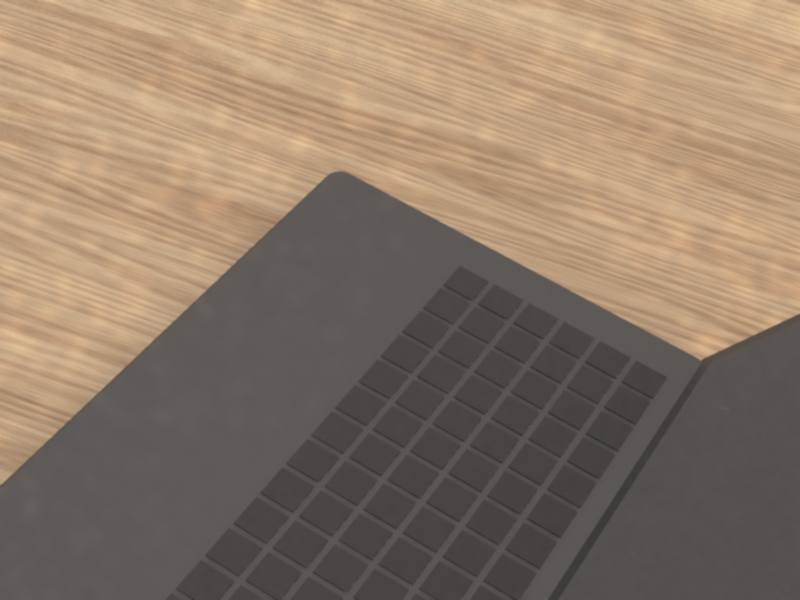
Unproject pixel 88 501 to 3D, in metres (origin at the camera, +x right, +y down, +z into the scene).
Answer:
(-0.124, 0.080, 0.619)

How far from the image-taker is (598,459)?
67.4 cm

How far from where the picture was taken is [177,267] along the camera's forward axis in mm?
731

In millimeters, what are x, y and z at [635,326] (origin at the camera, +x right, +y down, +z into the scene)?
(111, 13, 735)

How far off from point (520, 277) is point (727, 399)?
0.426 ft

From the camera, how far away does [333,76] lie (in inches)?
33.39

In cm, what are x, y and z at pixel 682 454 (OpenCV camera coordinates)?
(11.7, 6.4, 64.4)

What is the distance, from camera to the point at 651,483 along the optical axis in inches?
25.30

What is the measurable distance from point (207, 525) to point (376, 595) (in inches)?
2.87

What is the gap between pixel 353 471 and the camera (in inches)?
25.53

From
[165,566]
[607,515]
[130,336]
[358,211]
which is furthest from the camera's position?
[358,211]

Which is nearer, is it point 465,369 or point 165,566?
point 165,566

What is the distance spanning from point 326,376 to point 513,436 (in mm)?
86

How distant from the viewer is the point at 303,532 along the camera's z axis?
0.62 m

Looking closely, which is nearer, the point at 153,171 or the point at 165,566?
the point at 165,566

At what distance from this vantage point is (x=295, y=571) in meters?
0.61

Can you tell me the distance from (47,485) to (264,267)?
15.6 centimetres

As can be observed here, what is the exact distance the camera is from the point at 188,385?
66.7 centimetres

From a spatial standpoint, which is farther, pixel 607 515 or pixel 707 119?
pixel 707 119

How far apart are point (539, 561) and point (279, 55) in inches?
13.72

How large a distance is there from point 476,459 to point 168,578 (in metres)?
0.14

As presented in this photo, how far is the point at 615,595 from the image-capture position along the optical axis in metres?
0.57

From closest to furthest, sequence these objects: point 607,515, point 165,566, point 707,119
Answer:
1. point 165,566
2. point 607,515
3. point 707,119
